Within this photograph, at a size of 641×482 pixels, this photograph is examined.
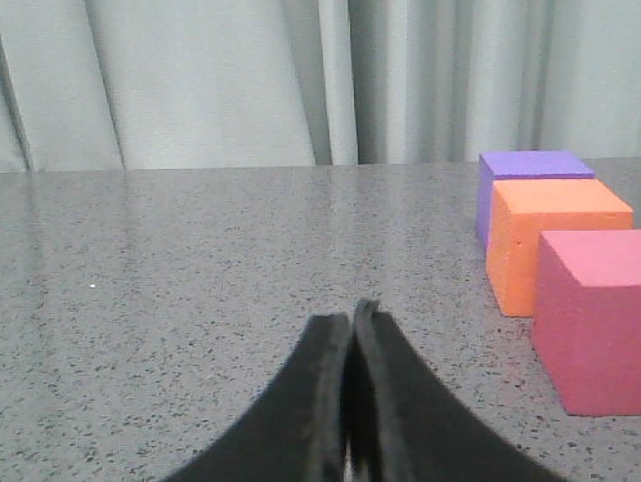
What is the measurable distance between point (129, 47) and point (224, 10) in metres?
0.102

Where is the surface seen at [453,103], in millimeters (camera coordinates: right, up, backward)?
(143, 147, -666)

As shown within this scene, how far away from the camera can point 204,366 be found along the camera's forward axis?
310 mm

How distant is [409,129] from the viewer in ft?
2.144

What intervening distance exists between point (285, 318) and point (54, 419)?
121 millimetres

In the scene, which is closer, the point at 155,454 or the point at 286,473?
the point at 286,473

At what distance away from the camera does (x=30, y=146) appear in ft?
2.140

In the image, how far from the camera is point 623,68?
2.011 feet

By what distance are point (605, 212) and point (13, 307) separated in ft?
1.086

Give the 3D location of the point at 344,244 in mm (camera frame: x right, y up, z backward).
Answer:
(17, -2, -447)

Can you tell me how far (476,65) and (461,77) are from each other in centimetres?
2.5

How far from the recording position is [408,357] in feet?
0.326

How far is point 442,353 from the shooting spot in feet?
1.014

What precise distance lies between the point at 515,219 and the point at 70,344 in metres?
0.238

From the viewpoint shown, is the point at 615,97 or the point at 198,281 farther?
the point at 615,97

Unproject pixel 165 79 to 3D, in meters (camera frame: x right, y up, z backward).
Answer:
(-0.155, 0.162, -0.634)

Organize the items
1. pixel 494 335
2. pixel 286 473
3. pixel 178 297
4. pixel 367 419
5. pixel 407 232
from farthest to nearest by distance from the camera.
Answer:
pixel 407 232, pixel 178 297, pixel 494 335, pixel 367 419, pixel 286 473

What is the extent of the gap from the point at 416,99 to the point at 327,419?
60.0cm

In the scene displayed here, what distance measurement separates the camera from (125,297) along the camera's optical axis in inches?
15.09

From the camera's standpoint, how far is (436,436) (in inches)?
2.98

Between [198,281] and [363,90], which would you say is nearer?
[198,281]

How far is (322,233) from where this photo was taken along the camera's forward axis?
467 millimetres

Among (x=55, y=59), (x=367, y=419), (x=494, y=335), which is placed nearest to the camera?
(x=367, y=419)
